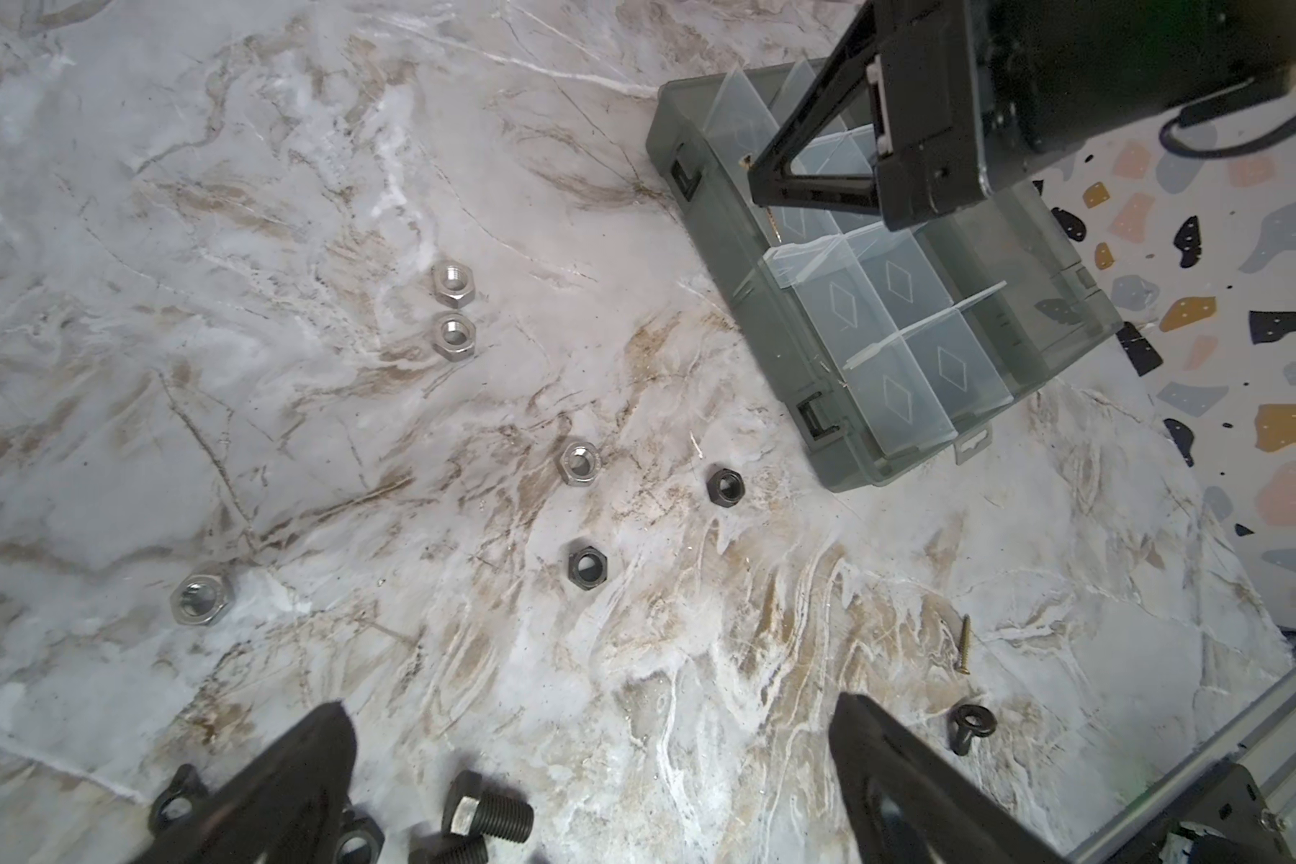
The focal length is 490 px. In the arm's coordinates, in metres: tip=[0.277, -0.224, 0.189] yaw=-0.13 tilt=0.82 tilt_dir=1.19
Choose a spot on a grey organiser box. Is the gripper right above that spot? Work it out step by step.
Grey organiser box: pixel (842, 292)
Spot straight below the gripper: (501, 670)
Error right in the image ≈ 0.220 m
Error up in the image ≈ 0.228 m
Image right, in the arm's axes = (cos(yaw), sin(yaw)) = (cos(-0.13), sin(-0.13)) = (0.992, -0.130)
Image up, in the arm's axes = (-sin(yaw), cos(yaw)) = (0.130, 0.992)
Move = error right × image right + error up × image up = 0.220 × (0.992, -0.130) + 0.228 × (0.130, 0.992) = (0.248, 0.198) m
New position = tip + move = (0.277, -0.224) + (0.248, 0.198) = (0.525, -0.026) m
Distance to move = √(0.248² + 0.198²) = 0.317 m
Lined up (within 0.02 m)? 0.317 ≥ 0.02, so no
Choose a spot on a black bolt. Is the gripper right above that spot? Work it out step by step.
Black bolt: pixel (972, 718)
Spot straight below the gripper: (501, 670)
Error right in the image ≈ 0.307 m
Error up in the image ≈ -0.034 m
Image right, in the arm's axes = (cos(yaw), sin(yaw)) = (cos(-0.13), sin(-0.13)) = (0.992, -0.130)
Image up, in the arm's axes = (-sin(yaw), cos(yaw)) = (0.130, 0.992)
Move = error right × image right + error up × image up = 0.307 × (0.992, -0.130) + (-0.034) × (0.130, 0.992) = (0.300, -0.074) m
New position = tip + move = (0.277, -0.224) + (0.300, -0.074) = (0.577, -0.298) m
Distance to move = √(0.300² + (-0.074)²) = 0.309 m
Lined up (within 0.02 m)? 0.309 ≥ 0.02, so no
